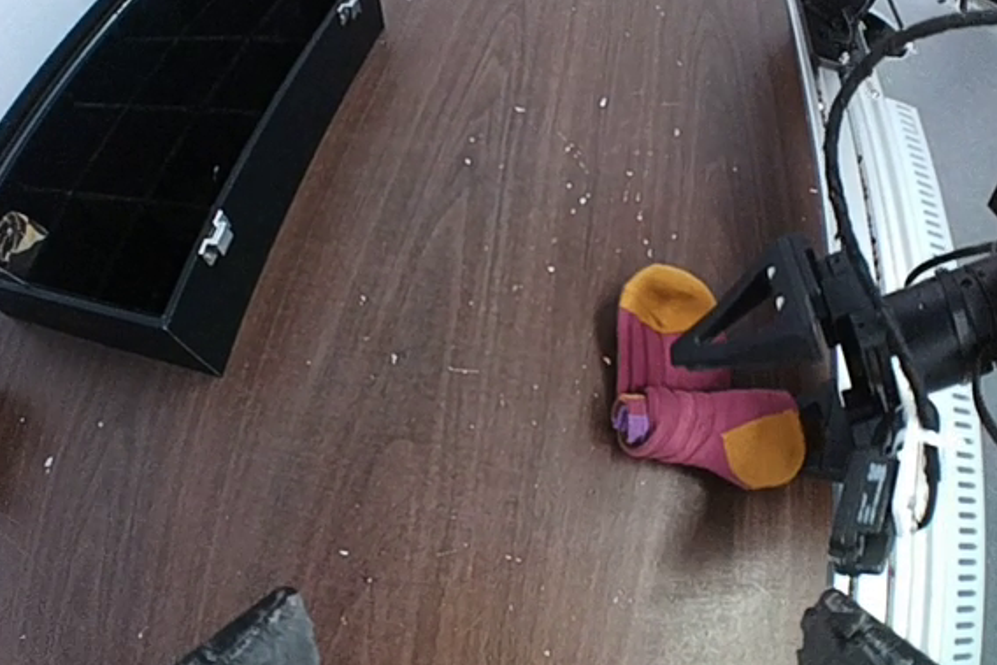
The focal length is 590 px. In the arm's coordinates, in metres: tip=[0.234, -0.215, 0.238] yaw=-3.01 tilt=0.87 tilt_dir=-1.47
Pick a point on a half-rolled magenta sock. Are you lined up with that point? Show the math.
Half-rolled magenta sock: pixel (741, 436)
Spot straight below the gripper: (543, 604)
Error right in the image ≈ 0.110 m
Error up in the image ≈ 0.090 m
Image right, in the arm's axes = (cos(yaw), sin(yaw)) = (cos(-3.01), sin(-3.01)) = (-0.991, -0.131)
Image up, in the arm's axes = (-sin(yaw), cos(yaw)) = (0.131, -0.991)
Move = error right × image right + error up × image up = 0.110 × (-0.991, -0.131) + 0.090 × (0.131, -0.991) = (-0.097, -0.104) m
Goal = tip + move = (0.234, -0.215) + (-0.097, -0.104) = (0.137, -0.319) m
Length of the move = √((-0.097)² + (-0.104)²) = 0.142 m
Lined up (within 0.02 m)? 0.142 ≥ 0.02, so no
